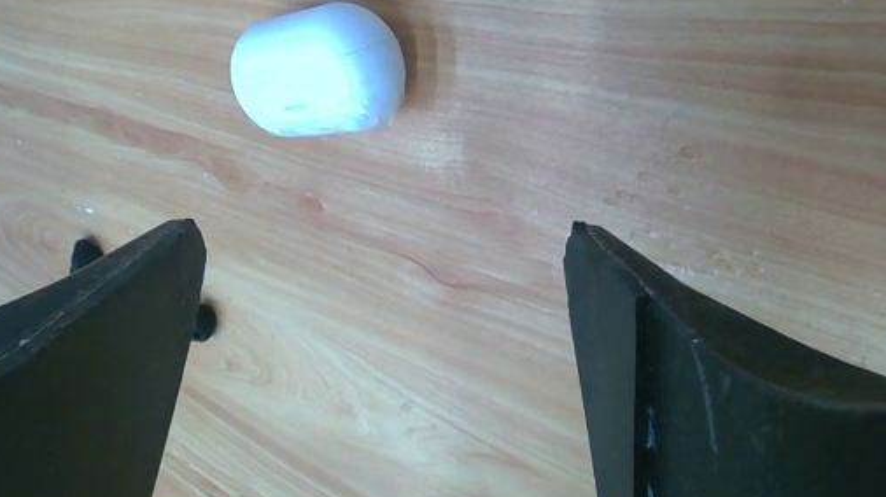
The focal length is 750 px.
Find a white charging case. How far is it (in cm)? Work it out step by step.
Location: (316, 58)
Edges: (302, 12), (333, 134)
Size in the image = √((333 − 302)² + (134 − 12)²) = 126 px
Actual size ≈ 3.8 cm
Distance = focal length × actual size / size in the image = 750 × 3.8 / 126 = 22.6 cm
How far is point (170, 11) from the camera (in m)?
0.301
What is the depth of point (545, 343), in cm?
23.2
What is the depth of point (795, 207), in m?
0.174
